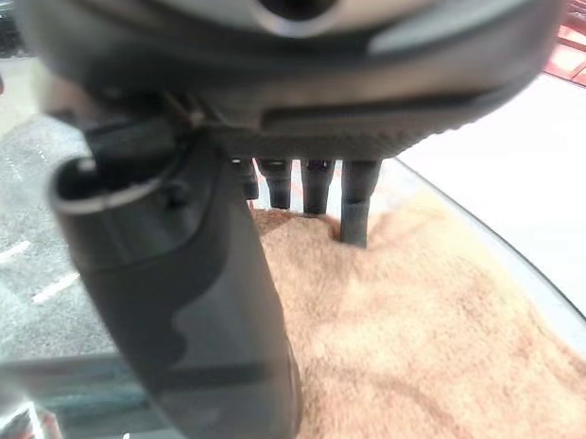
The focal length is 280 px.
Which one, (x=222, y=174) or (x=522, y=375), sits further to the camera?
(x=522, y=375)

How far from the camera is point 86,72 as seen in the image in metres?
0.048

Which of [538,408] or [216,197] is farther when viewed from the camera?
[538,408]

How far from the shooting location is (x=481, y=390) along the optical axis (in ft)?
0.438

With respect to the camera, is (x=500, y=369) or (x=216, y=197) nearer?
(x=216, y=197)

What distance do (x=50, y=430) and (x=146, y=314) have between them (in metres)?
0.147

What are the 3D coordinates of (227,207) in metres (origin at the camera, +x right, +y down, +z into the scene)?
(-0.015, -0.003, 0.064)

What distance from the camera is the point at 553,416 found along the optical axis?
0.421 ft

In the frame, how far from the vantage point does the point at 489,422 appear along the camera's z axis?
0.125m

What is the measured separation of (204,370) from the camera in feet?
0.227

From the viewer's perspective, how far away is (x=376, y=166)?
0.134m

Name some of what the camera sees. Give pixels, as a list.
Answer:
- cloth [427,322]

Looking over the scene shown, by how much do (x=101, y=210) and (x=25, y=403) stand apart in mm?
170

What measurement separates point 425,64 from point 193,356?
0.246 ft

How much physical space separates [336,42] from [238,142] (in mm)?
31

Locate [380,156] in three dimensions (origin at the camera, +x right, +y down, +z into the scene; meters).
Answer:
(0.026, -0.019, 0.086)

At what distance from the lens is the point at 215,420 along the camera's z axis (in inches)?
3.18

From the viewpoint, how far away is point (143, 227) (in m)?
0.051
